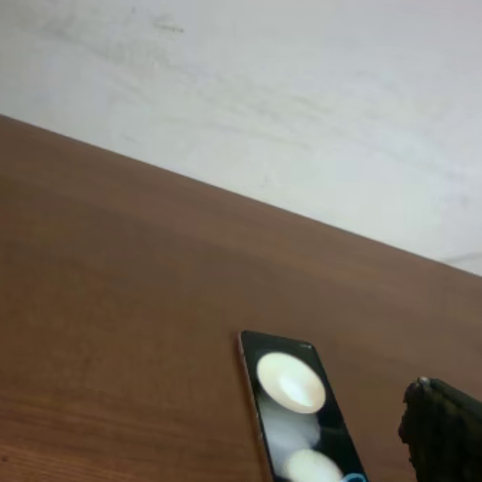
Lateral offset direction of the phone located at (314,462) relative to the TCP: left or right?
right
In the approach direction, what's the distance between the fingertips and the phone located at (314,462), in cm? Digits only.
13.4
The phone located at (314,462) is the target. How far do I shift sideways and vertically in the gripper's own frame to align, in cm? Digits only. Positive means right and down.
[7.6, 19.2]
